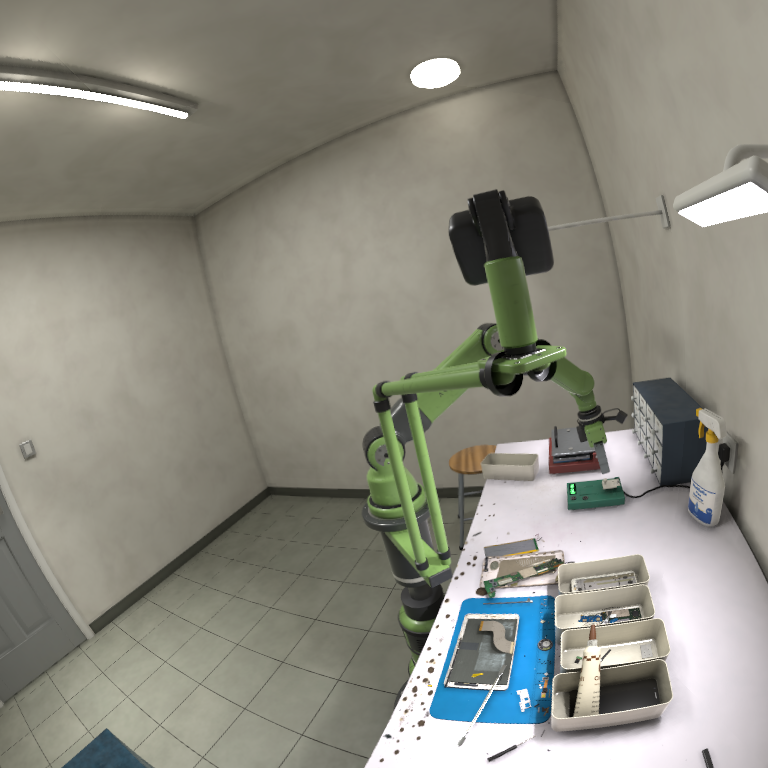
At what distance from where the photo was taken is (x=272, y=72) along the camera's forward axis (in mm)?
1260

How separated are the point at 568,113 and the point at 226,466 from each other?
341.9cm

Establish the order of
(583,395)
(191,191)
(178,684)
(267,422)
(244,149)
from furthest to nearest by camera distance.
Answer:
(267,422)
(191,191)
(244,149)
(178,684)
(583,395)

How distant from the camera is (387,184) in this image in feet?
6.991

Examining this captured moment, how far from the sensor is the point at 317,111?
1739 millimetres

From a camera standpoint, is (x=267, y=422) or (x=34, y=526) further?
(x=267, y=422)

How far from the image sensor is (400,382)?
46.9 centimetres

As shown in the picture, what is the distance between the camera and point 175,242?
2608mm

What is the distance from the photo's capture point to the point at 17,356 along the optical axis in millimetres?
1467

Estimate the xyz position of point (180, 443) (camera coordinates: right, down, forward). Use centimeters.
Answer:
(-148.5, 43.4, 251.3)

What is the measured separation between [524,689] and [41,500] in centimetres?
241.5

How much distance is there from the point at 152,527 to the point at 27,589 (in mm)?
1013

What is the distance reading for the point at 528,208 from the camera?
0.973 feet

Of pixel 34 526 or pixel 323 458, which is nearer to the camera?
pixel 34 526

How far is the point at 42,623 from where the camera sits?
4.158 ft

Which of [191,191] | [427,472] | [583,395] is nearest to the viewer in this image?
[427,472]

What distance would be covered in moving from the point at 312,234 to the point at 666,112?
7.198ft

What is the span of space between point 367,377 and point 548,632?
2103 mm

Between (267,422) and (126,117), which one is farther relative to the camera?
(267,422)

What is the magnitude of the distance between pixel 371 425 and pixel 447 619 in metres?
2.002

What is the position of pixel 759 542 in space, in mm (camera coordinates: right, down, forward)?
(793, 335, 481)

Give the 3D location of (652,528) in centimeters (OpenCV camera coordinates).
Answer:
(64.2, 34.6, 71.7)

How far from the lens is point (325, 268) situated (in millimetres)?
2454
